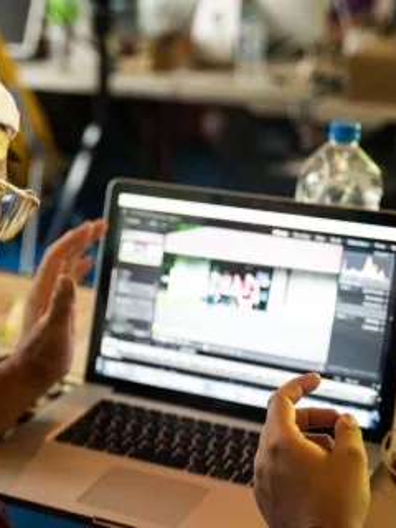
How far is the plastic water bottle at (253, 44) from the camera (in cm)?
419.9
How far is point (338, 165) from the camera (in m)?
1.919
